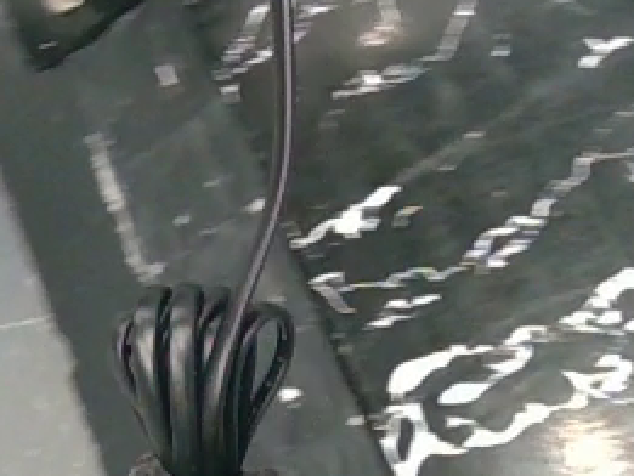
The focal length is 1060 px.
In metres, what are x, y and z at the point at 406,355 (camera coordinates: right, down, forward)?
(0.033, 0.044, 0.391)

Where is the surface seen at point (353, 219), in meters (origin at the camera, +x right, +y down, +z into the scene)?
(0.013, -0.006, 0.409)

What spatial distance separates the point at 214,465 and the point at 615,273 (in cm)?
25.8

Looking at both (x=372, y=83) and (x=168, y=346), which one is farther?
(x=372, y=83)

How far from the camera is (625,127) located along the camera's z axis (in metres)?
0.368

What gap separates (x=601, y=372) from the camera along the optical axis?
1.179 ft

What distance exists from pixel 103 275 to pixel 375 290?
0.130 m

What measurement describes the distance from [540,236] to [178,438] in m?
0.264

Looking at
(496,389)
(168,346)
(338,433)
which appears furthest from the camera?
(338,433)

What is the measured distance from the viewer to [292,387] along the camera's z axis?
0.413 meters

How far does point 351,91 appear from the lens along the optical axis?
1.370 feet

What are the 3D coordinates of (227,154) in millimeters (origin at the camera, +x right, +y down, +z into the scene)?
(-38, -34, 441)

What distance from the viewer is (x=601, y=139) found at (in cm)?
37.1

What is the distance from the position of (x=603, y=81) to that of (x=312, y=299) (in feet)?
0.433

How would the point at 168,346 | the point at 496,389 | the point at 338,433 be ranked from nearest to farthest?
the point at 168,346 < the point at 496,389 < the point at 338,433

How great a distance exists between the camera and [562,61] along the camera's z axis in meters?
0.381

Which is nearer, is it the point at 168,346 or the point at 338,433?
the point at 168,346

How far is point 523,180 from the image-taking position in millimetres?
381

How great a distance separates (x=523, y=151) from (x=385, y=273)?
0.217ft

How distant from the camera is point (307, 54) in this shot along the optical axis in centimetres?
42.9

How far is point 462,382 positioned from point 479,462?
1.14 inches

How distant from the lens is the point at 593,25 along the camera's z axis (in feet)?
1.241
